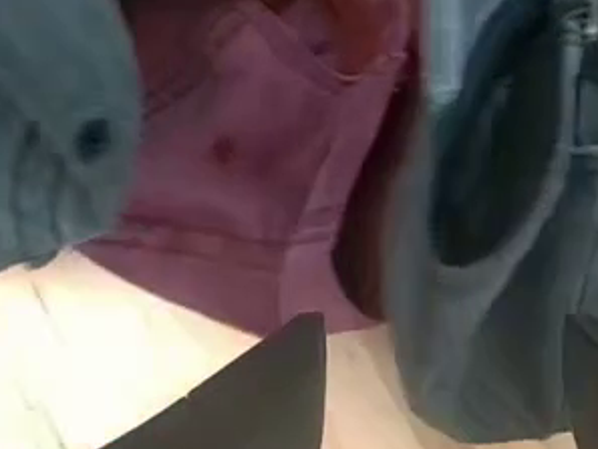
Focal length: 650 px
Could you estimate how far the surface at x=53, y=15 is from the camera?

The camera sees the surface at x=53, y=15 at a depth of 134 mm.

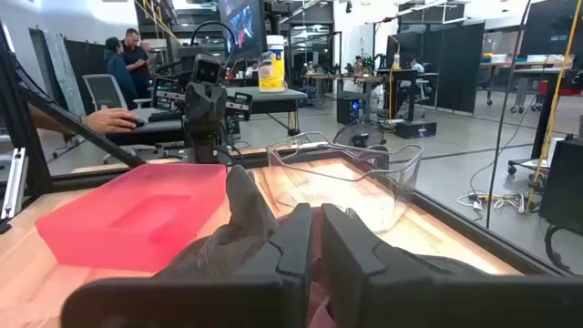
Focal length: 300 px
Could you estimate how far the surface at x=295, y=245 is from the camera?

The camera sees the surface at x=295, y=245 at a depth of 71 mm.

